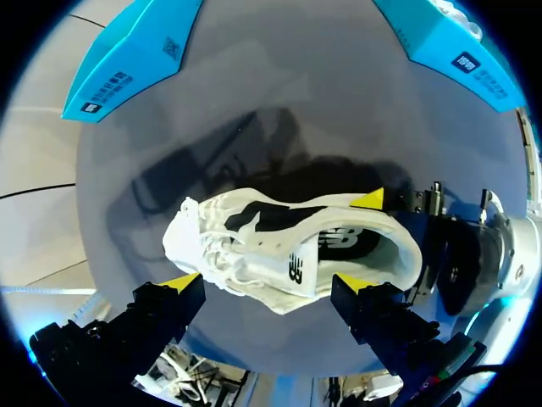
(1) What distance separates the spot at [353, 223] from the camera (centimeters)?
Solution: Around 13.0 cm.
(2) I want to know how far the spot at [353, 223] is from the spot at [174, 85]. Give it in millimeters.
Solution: About 347 mm.
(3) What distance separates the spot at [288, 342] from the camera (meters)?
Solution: Depth: 0.256 m.
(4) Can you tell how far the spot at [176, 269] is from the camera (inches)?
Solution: 11.0 in.
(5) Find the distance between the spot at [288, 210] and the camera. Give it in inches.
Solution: 6.6 in.
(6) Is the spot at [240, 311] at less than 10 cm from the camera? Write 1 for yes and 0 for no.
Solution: 0
